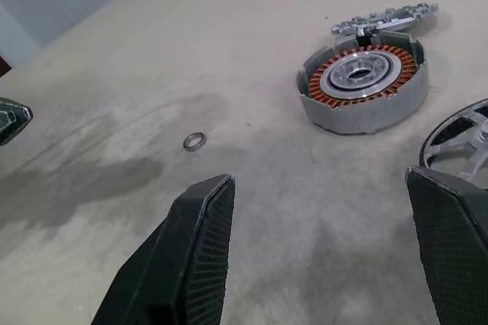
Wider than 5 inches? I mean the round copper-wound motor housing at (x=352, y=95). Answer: No.
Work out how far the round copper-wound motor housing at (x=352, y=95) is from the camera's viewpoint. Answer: Roughly 23.2 centimetres from the viewpoint.
